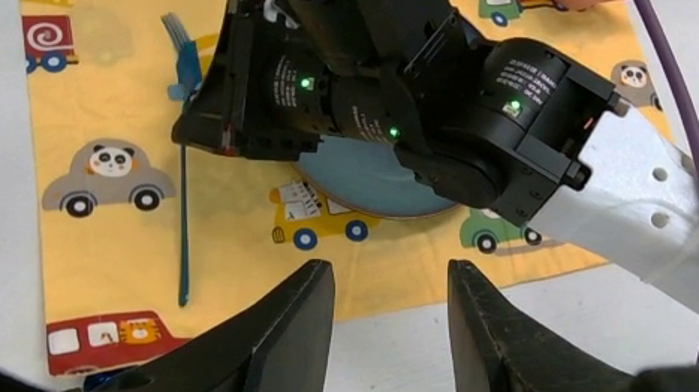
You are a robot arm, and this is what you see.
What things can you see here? I can see a robot arm, a fork, a plate or shallow dish, a placemat with cartoon vehicles, and black gripper fingers.
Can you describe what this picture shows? A black and white robot arm reaches over a table covered by a mat printed with cartoon animals in vehicles, with its gripper at a fork beside a round dish.
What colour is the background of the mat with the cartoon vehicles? Yellow-orange
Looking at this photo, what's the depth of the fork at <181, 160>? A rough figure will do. 46 cm.
